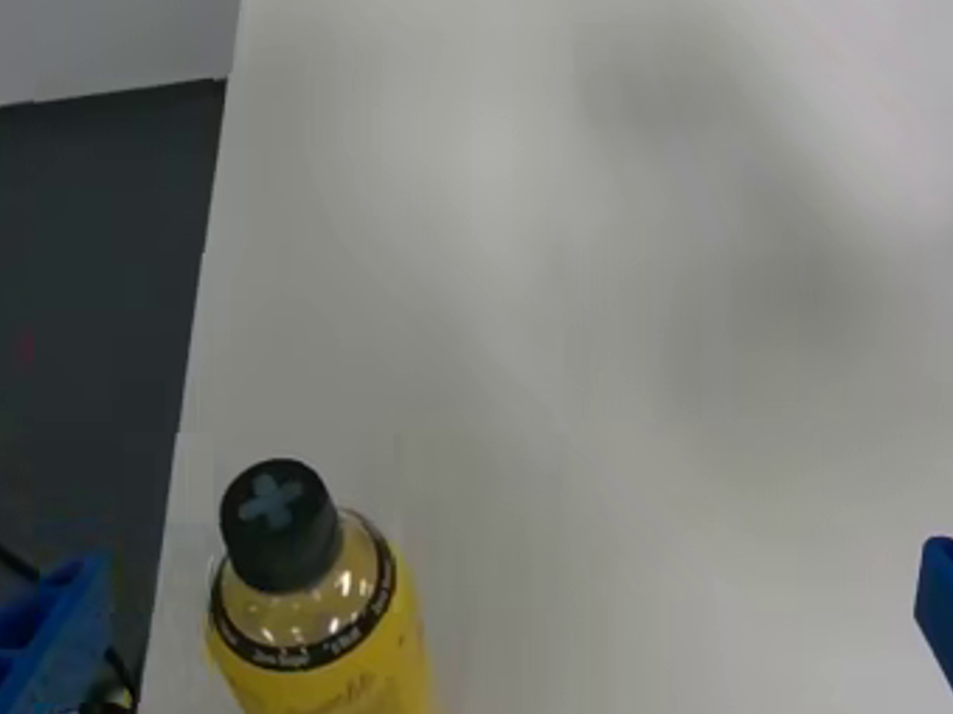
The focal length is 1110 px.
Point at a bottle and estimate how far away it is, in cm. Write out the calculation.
Position in the image: (316, 625)
Opposite edges: (243, 707), (418, 615)
Apparent size = √((418 - 243)² + (707 - 615)²) = 198 px
Physical size ≈ 5.6 cm
Depth = focal length · physical size / apparent size = 1110 · 5.6 / 198 = 31.4 cm
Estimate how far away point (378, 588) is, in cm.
32.1
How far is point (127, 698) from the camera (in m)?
1.02
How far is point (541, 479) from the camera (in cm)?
54.4
